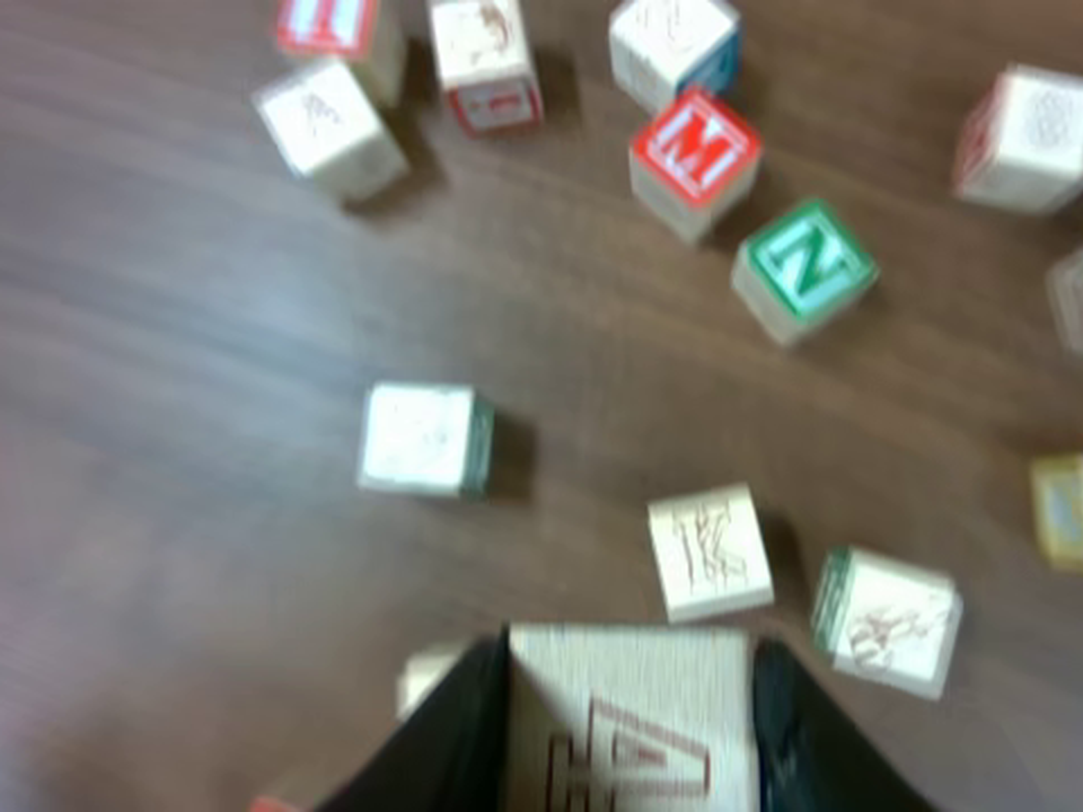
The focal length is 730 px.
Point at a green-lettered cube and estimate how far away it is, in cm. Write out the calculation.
Location: (806, 269)
Edge pixels: (767, 229), (834, 314)
Span in pixels = √((834 − 767)² + (314 − 229)²) = 108 px
Physical span ≈ 3.2 cm
Depth = focal length × physical span ÷ span in pixels = 730 × 3.2 ÷ 108 = 21.6 cm
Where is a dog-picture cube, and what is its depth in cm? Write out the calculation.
Location: (671, 34)
Edge pixels: (612, 56), (738, 56)
Span in pixels = 738 − 612 = 126 px
Physical span ≈ 4.1 cm
Depth = focal length × physical span ÷ span in pixels = 730 × 4.1 ÷ 126 = 23.8 cm
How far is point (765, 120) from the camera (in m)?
0.26
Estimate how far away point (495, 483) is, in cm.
24.0
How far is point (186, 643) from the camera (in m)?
0.24
